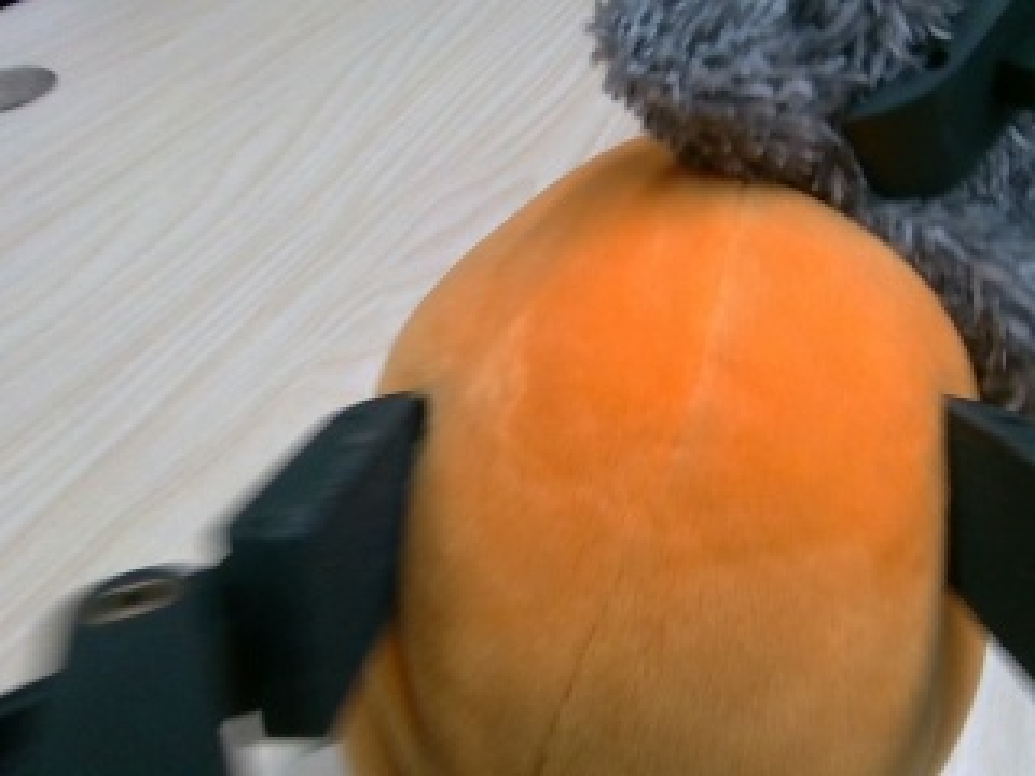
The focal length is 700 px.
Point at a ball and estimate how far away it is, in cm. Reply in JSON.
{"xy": [684, 438], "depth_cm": 7.5}
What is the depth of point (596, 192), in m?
0.092
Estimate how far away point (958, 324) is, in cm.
9.3
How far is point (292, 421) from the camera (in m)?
0.216
